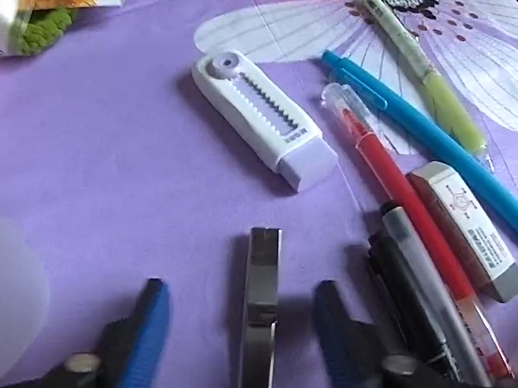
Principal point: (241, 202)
Q: Where would the boxed eraser be in the camera's coordinate system (x forward, y left, z up)? Give x, y, z in meters.
A: (0.127, -0.082, -0.015)
Q: Relative to the camera, what is the 3D location of the white cutter? Give three values in meters along the axes x forward, y left, z up.
A: (0.149, -0.007, 0.029)
Q: In the camera's frame, with x forward, y left, z up, what is the (x, y, z) position of the flat metal strip in meters?
A: (0.112, -0.003, -0.060)
